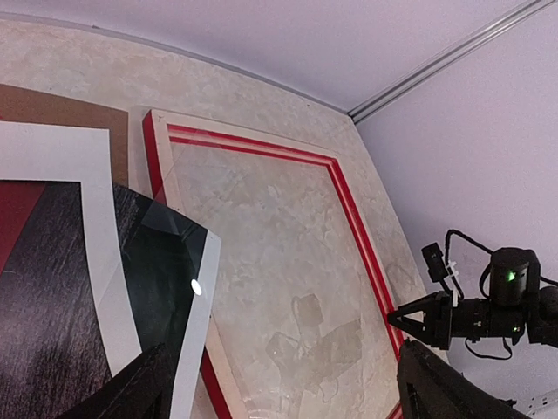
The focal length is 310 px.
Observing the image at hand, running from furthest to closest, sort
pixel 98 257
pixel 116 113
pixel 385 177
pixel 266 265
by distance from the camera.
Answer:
pixel 385 177 → pixel 266 265 → pixel 116 113 → pixel 98 257

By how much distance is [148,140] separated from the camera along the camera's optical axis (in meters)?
0.26

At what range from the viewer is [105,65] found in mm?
259

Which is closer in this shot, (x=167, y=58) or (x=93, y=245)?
(x=93, y=245)

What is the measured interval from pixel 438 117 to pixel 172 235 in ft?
2.21

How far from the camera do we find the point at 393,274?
523 mm

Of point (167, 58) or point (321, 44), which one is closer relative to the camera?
point (167, 58)

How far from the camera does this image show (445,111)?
641 mm

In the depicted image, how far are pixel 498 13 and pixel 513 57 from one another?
109 millimetres

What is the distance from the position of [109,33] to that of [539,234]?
2.769 ft

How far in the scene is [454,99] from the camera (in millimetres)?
624

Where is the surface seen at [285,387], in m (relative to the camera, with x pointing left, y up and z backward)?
(-0.005, -0.166, -0.258)

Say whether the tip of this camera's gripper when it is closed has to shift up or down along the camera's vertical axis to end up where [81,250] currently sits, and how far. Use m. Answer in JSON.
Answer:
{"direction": "up", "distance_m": 0.023}

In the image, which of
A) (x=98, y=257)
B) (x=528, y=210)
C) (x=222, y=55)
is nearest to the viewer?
(x=98, y=257)

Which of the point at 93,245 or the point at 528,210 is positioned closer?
the point at 93,245

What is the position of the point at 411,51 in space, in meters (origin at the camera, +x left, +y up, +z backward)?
(-0.289, 0.347, -0.575)

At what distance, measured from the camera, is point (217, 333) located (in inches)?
9.23

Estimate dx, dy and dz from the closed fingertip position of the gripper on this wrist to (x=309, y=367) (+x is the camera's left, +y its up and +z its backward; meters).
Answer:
(-0.030, -0.113, -0.196)

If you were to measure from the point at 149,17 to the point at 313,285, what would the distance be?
0.39 meters

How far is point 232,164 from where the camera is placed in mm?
339

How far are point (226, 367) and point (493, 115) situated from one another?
28.32 inches

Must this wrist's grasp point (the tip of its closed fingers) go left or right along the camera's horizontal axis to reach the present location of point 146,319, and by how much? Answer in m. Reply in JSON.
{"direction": "left", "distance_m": 0.096}

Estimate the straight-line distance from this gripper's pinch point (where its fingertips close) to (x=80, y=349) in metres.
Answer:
0.14

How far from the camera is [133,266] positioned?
20.6 centimetres

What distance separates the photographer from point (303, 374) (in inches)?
11.06

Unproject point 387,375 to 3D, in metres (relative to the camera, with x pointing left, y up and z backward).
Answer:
(-0.156, -0.239, -0.383)

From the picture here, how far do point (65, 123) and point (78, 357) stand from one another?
18.0 cm
